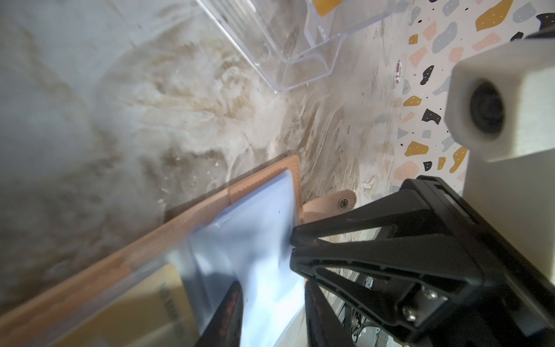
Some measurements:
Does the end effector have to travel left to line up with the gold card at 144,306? Yes.
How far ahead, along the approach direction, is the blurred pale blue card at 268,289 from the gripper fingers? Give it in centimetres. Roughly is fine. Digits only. 2
